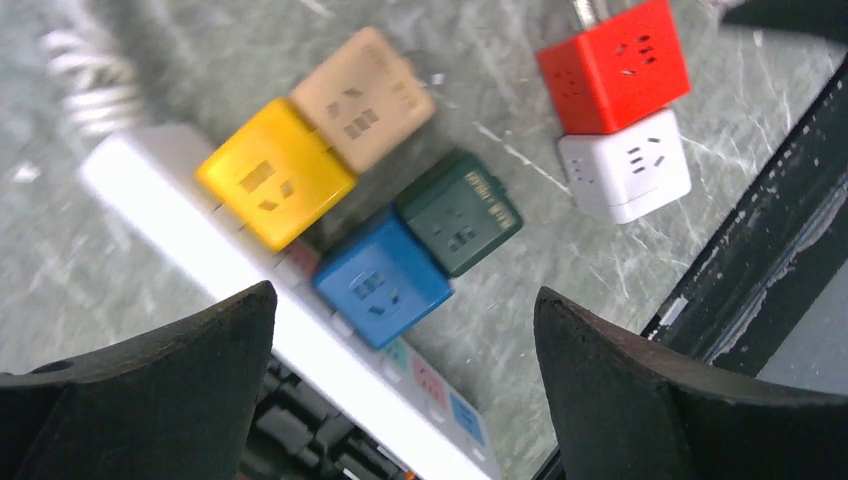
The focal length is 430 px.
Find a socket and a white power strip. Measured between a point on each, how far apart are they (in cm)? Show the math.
Socket: at (613, 70), depth ≈ 24.3 cm
White power strip: at (384, 385), depth ≈ 24.2 cm
Difference across the image ≈ 22.0 cm
Depth difference = 24.3 − 24.2 = 0.1 cm
Straight-line distance = √(difference across the image² + depth difference²) = √(22.0² + 0.1²) = 22.0 cm
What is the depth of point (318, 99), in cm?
22.2
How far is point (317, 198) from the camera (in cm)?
22.7
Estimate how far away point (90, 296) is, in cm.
28.0
